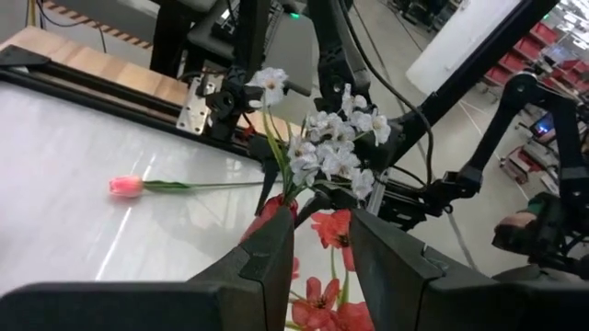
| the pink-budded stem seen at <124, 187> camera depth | 0.44 metres |
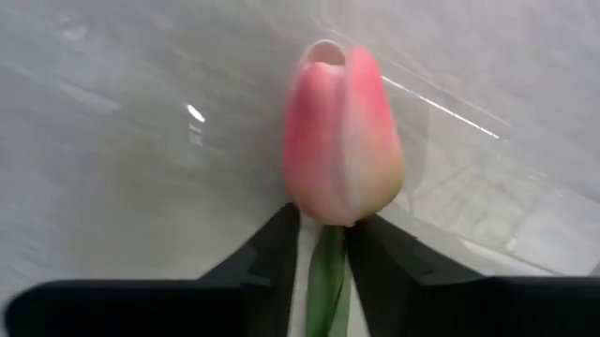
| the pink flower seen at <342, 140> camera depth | 0.08 metres |
